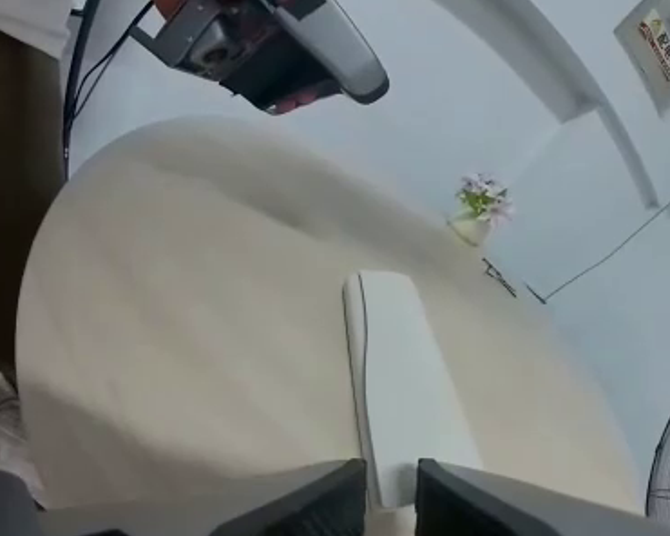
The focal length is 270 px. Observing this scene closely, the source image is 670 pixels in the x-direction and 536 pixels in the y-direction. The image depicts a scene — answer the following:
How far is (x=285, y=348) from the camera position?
0.149 m

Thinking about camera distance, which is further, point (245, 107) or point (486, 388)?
point (245, 107)

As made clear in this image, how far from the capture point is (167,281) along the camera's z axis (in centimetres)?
14.7

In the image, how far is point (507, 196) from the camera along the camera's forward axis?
63.7cm

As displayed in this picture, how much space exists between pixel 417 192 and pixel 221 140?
0.908 metres

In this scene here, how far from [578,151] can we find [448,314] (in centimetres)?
116.2

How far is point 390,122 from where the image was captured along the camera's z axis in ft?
3.261

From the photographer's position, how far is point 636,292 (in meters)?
0.864

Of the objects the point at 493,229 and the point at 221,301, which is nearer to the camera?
the point at 221,301

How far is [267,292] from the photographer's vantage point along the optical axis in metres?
0.180

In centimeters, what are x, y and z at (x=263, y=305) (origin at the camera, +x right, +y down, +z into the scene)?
(-4.4, 2.2, 16.9)

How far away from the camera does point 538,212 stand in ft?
3.324

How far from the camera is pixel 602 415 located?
0.315 meters

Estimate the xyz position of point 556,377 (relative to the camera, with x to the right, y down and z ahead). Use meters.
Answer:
(0.352, 0.164, 0.323)

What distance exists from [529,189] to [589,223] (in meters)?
0.399

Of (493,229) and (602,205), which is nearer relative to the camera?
(493,229)

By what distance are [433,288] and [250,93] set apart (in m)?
0.274

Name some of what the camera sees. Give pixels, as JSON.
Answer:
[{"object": "glasses case", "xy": [381, 395]}]
